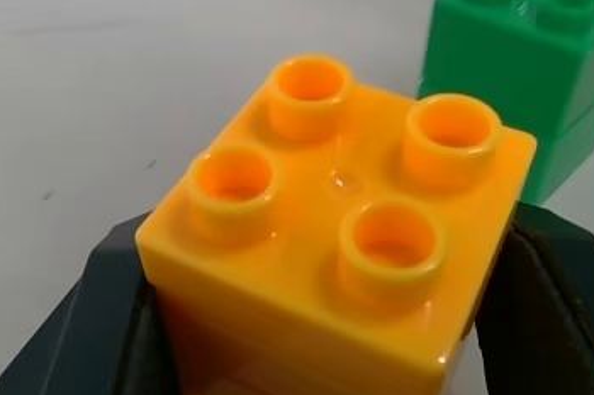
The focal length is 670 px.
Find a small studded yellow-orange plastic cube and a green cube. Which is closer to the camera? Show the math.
Small studded yellow-orange plastic cube: pixel (319, 253), depth ≈ 7.0 cm
Green cube: pixel (530, 38), depth ≈ 12.2 cm
Compare the depths: 7.0 < 12.2
Closer: small studded yellow-orange plastic cube
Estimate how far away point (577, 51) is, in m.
0.118
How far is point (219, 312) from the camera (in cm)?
7.2
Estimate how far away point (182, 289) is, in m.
0.072
